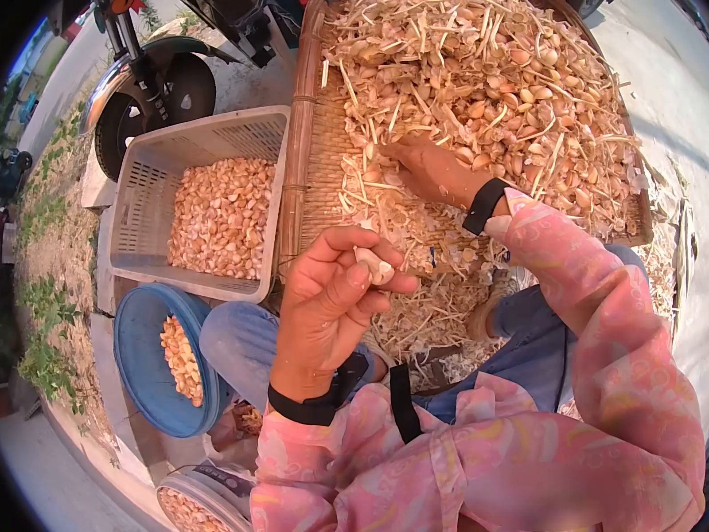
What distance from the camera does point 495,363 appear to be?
1.134 feet

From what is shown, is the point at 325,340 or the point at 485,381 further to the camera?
the point at 485,381

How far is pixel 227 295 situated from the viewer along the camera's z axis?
0.446 m

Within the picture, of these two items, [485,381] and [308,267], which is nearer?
[308,267]

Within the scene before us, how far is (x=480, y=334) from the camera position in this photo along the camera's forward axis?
595 millimetres

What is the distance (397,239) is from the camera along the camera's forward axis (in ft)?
1.240

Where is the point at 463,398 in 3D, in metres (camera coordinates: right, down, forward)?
(0.138, 0.171, 0.301)

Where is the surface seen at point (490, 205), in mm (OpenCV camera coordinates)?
(141, -65, 255)

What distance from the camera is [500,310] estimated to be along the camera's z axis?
1.664 feet

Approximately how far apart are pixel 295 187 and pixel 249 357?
0.242m

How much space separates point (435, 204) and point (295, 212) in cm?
20.1

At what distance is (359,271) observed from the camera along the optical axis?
0.554ft

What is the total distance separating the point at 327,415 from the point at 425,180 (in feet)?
0.900

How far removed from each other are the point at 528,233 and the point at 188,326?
0.502m

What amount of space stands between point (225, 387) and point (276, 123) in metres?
0.516

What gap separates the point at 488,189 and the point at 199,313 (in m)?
0.477

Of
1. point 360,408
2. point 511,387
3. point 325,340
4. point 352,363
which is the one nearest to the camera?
point 325,340

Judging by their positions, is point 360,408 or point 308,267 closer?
point 308,267

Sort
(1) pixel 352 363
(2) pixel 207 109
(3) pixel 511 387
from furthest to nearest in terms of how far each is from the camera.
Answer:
1. (2) pixel 207 109
2. (3) pixel 511 387
3. (1) pixel 352 363

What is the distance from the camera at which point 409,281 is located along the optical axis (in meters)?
0.162

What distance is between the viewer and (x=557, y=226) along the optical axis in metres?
0.209

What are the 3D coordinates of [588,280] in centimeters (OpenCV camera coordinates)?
(21.0, 1.1, 17.8)

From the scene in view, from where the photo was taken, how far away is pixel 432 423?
298mm
